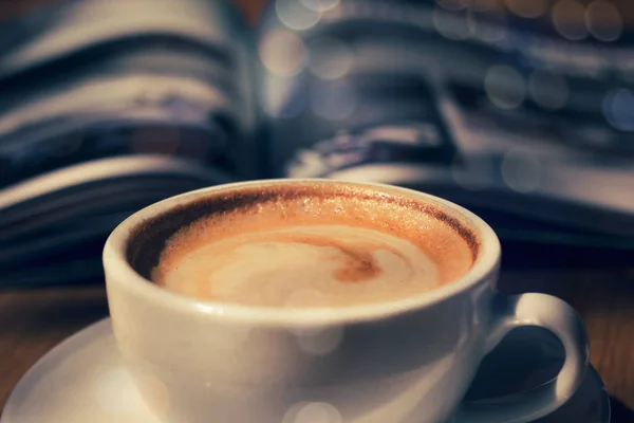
Prompt: Given the spot at (x=237, y=205) and the spot at (x=453, y=326), return the one farther from the camera.
Response: Of the spot at (x=237, y=205) and the spot at (x=453, y=326), the more remote from the camera is the spot at (x=237, y=205).

Prompt: is the cup rim closer than 110 millimeters to the camera
Response: No

Prompt: Is the spot at (x=334, y=317) at less than 400 millimeters from the camera?
Response: Yes

Prompt: How far apart, point to point, are the spot at (x=391, y=346) and the cup rim at (x=290, y=315) (mm)?
Response: The vector from the spot at (x=391, y=346) to the cup rim at (x=290, y=315) has a length of 25 millimeters.

Prompt: Distance of the spot at (x=391, y=346) from the lens (mm)?
Response: The estimated depth of the spot at (x=391, y=346) from the camera is 209 millimeters.

